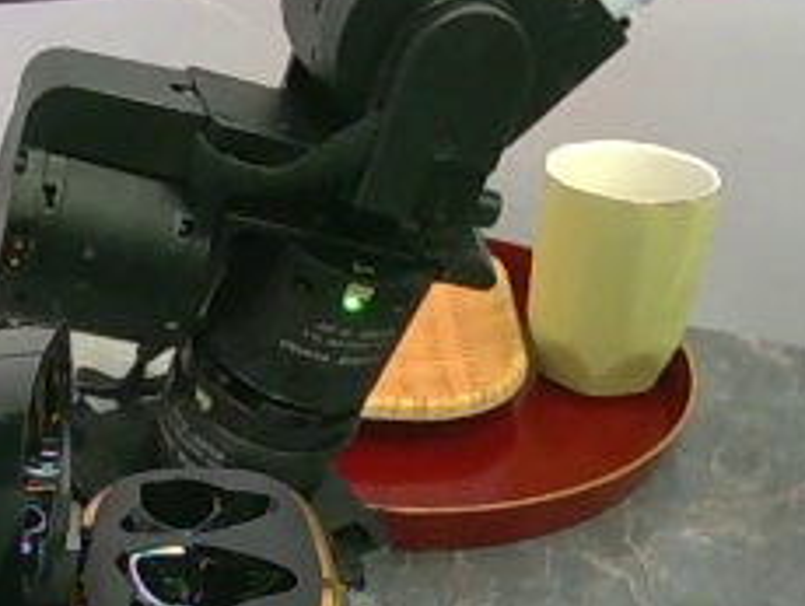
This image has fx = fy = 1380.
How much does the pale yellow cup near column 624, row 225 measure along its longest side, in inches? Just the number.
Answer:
4.8
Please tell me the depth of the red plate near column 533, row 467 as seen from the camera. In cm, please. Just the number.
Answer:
64.2
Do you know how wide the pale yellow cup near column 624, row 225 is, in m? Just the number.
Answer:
0.076
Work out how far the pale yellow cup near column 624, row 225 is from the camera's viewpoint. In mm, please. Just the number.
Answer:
633
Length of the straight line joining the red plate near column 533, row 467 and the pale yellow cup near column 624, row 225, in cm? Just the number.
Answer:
11.9
